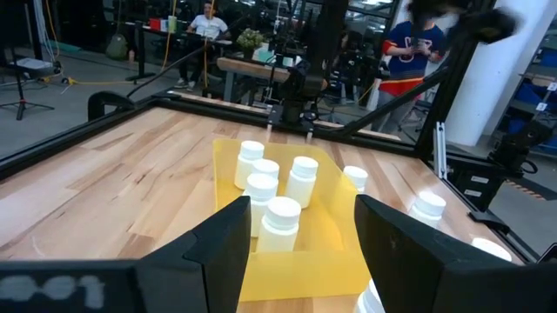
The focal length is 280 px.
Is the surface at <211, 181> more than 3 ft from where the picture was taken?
Nope.
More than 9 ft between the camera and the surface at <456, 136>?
Yep.
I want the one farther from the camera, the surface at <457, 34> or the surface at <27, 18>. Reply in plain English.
My answer is the surface at <27, 18>.
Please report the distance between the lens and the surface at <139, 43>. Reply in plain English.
12.4 ft from the camera.
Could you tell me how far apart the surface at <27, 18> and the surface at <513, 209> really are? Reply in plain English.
My estimate is 16.5 ft.
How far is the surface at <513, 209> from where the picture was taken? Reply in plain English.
It's about 8.1 ft away.
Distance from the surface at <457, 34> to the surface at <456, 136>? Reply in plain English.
I get 12.9 ft.
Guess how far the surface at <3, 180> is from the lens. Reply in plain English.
About 1.2 ft.
